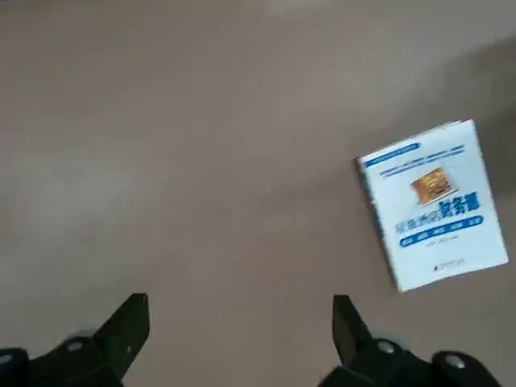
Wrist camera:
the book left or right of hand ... right
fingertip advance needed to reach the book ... 345 mm
